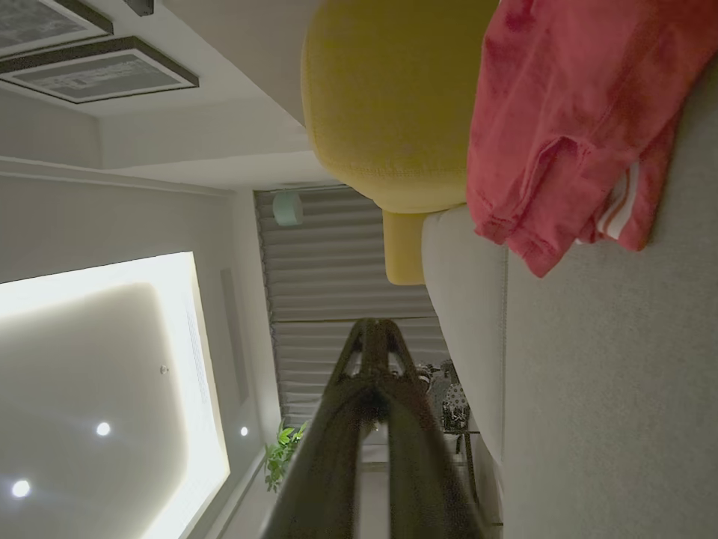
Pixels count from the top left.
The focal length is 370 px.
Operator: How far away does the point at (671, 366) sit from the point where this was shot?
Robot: 169 mm.
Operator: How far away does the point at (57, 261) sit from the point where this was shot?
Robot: 2060 mm.
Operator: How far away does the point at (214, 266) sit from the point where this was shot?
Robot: 3652 mm.
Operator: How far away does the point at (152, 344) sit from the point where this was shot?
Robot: 2750 mm.
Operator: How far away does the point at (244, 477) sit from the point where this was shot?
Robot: 3787 mm.
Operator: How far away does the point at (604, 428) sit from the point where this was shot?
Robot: 221 mm.
